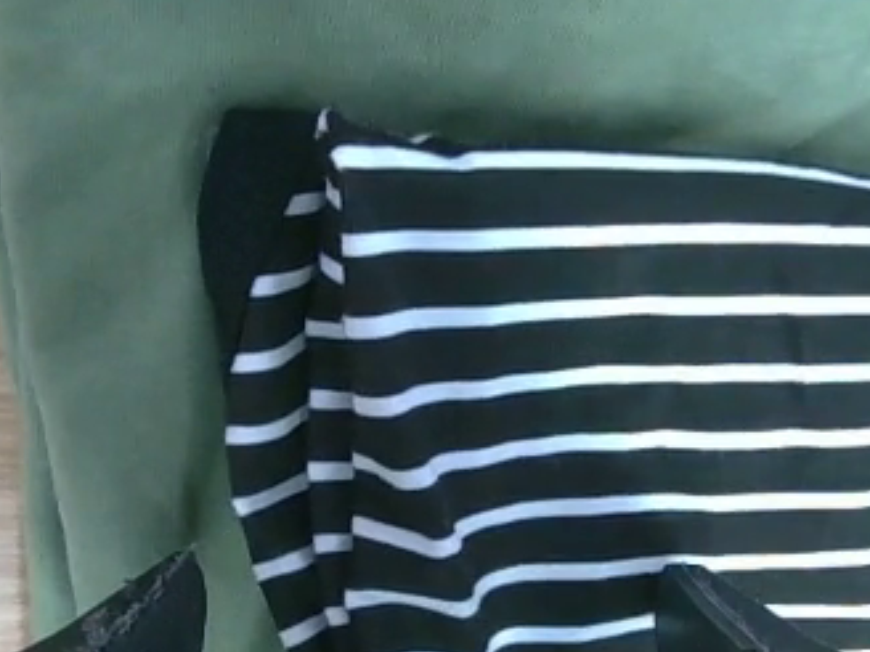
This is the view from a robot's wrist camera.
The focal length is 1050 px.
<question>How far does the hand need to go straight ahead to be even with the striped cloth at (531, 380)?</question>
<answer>1.2cm</answer>
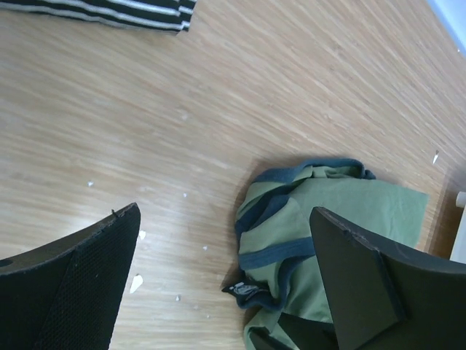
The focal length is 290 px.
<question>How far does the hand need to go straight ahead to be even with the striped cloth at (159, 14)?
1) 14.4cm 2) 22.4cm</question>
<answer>1)</answer>
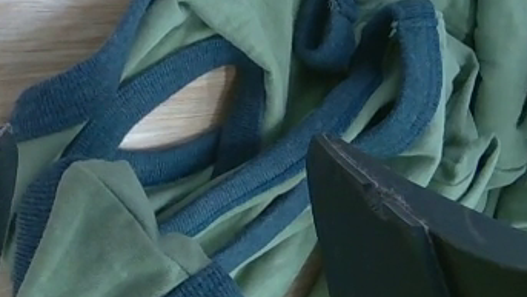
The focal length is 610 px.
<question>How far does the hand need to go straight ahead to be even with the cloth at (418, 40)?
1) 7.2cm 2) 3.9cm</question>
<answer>1)</answer>
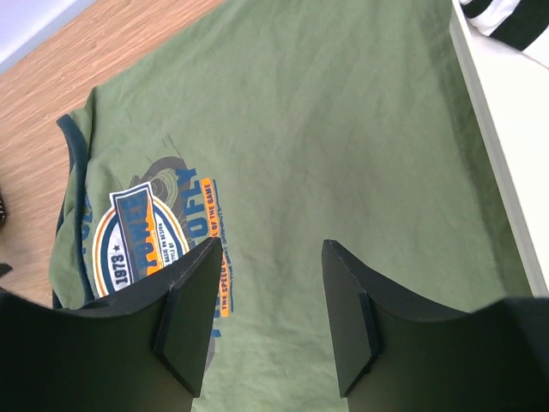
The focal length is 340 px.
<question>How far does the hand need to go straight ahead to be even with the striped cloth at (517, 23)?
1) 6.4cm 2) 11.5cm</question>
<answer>2)</answer>
